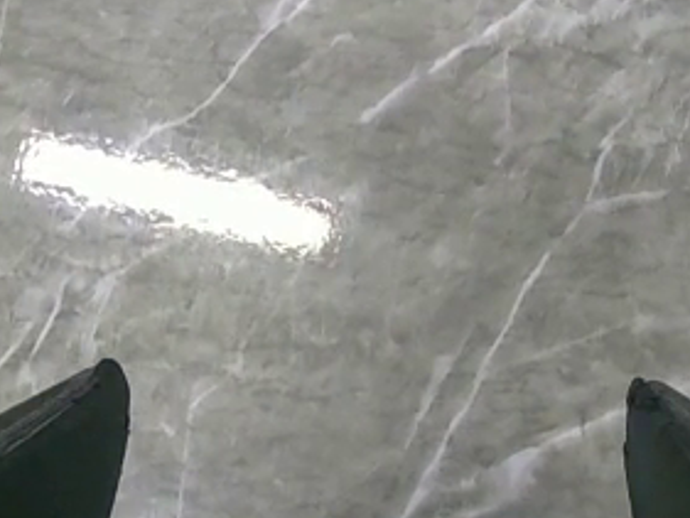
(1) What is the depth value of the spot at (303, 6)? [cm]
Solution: 33.0 centimetres
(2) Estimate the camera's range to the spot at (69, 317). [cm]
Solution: 32.0 centimetres
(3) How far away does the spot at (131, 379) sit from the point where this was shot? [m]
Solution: 0.320 metres
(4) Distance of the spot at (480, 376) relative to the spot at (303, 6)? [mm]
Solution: 140 millimetres
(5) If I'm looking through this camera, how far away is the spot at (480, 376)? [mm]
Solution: 326 millimetres
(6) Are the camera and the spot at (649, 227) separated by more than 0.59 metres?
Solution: no
